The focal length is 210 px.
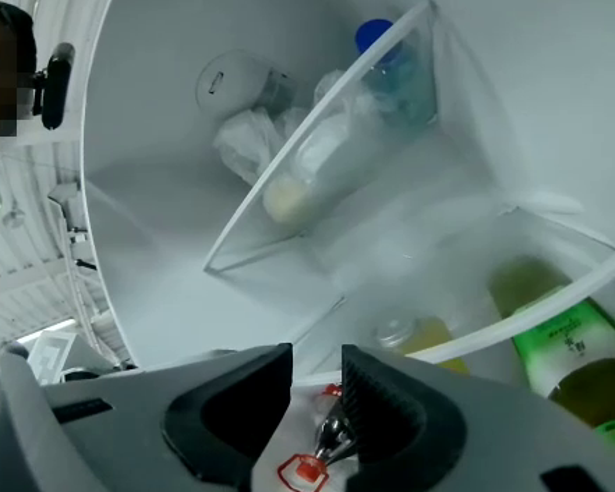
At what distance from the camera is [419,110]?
10.04 inches

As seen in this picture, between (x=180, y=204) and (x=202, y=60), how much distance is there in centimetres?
24.5

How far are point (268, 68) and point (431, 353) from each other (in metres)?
0.44

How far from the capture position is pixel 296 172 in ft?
0.94

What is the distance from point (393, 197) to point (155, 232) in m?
0.44

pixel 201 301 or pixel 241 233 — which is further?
pixel 241 233

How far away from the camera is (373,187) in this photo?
0.42 m

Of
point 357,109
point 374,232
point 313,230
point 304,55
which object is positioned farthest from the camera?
point 313,230

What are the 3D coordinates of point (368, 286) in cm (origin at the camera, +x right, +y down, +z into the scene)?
(14.1, 9.4, 47.3)

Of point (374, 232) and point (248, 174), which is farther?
point (374, 232)

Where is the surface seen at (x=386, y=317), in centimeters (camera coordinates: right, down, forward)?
(18.3, 16.6, 45.8)

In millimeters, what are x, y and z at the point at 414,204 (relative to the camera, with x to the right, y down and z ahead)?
(210, -81, 380)

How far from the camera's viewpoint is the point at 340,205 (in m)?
0.47

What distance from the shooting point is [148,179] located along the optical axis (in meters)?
0.33

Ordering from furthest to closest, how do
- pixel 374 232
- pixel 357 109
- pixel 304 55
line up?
pixel 374 232 → pixel 304 55 → pixel 357 109

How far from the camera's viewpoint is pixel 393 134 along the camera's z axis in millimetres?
295

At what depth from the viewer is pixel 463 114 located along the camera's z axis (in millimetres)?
205

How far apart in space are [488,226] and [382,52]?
1.143 feet

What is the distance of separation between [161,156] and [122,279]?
22.4 centimetres

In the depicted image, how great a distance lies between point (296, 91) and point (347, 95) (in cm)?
22.3

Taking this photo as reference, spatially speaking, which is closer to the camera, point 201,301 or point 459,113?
point 459,113

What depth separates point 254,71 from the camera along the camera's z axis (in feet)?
0.90

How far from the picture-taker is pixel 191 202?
1.233ft
